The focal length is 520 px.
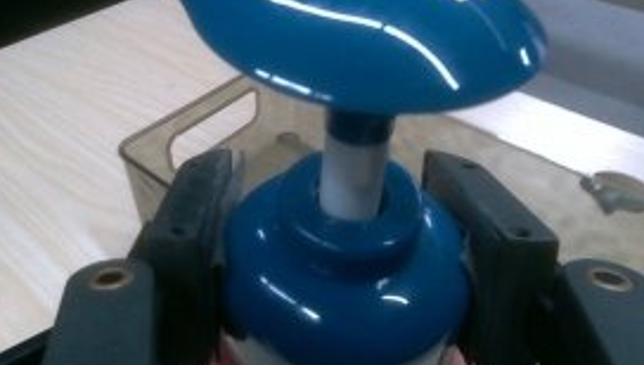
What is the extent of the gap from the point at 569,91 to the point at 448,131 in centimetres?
159.6

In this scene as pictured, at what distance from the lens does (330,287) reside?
7.1 centimetres

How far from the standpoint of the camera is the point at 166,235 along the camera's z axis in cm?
7.1

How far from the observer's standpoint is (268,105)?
0.380 meters

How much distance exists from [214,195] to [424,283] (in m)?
0.035

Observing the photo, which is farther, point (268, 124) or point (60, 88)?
point (60, 88)

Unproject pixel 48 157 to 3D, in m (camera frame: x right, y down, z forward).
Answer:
(-0.213, -0.019, 0.383)

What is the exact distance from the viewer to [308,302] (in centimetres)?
7.1

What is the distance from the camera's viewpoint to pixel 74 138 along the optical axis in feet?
1.318

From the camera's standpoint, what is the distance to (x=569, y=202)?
0.305 m

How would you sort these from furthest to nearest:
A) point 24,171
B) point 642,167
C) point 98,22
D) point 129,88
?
point 98,22, point 129,88, point 642,167, point 24,171

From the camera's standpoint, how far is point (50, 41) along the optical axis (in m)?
0.511

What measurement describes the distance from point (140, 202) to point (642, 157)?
38.7 cm

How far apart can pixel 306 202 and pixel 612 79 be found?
201.2 centimetres

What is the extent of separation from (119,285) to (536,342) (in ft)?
0.188

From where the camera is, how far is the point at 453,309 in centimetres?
7.6

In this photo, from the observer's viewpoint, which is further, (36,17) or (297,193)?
(36,17)

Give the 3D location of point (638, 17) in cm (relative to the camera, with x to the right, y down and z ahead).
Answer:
(128.1, -67.3, 216.2)

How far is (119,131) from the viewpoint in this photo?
0.412 m

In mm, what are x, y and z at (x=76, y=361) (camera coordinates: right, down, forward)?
(-26, 19, 53)

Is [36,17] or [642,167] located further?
[36,17]

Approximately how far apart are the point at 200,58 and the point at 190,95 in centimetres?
6.8

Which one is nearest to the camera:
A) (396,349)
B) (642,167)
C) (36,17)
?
(396,349)
